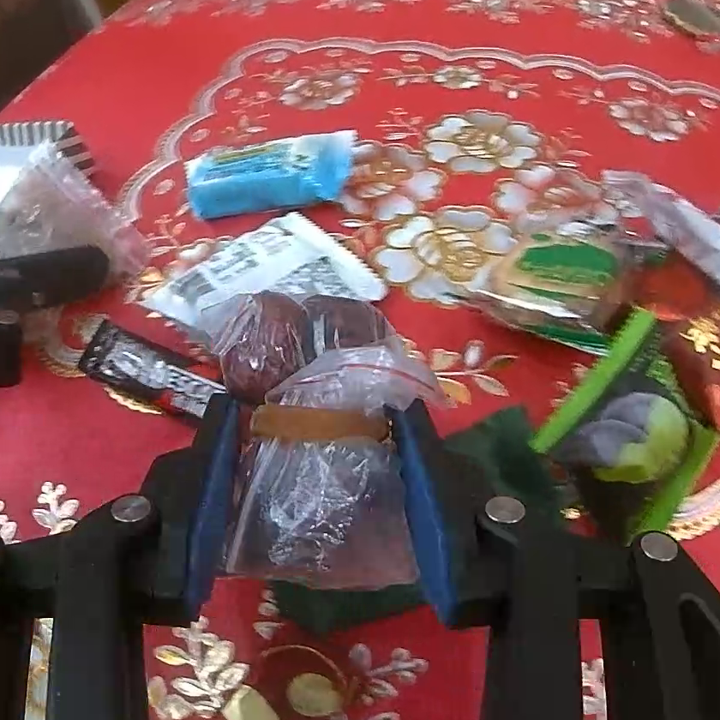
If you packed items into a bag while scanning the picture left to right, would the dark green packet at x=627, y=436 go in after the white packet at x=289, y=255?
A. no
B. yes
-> B.
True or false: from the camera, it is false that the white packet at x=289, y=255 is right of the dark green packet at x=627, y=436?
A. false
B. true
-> B.
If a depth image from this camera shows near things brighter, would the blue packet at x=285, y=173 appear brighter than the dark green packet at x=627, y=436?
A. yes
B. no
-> B.
